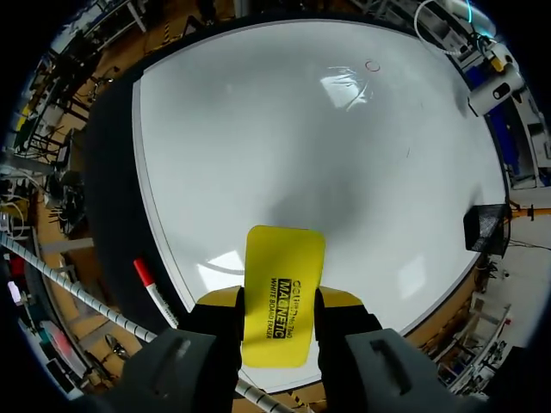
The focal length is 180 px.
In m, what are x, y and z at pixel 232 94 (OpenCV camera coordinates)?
(-0.058, -0.145, 0.186)

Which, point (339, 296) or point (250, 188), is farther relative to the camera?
point (250, 188)

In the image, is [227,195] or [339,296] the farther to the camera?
[227,195]

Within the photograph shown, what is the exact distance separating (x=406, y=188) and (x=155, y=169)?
1.045 feet

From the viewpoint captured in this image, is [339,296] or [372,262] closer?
[339,296]

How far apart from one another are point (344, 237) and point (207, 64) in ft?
0.992

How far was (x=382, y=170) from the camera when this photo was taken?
19.3 cm

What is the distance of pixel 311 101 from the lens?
191mm

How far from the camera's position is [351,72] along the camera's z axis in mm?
195

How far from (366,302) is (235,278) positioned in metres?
0.162

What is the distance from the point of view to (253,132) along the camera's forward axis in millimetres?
186

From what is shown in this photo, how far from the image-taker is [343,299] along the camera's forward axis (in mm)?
84

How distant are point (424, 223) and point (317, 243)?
207 mm

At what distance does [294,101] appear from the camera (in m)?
0.190

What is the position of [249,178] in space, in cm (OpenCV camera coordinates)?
(-3.2, -3.3, 18.5)

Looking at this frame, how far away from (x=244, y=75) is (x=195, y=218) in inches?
7.59

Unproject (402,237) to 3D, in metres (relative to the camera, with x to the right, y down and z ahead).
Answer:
(0.157, 0.035, 0.193)

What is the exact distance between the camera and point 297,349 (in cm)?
9.1

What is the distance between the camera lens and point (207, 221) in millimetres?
182

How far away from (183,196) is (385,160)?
0.243m

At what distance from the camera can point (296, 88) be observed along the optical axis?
19.0cm
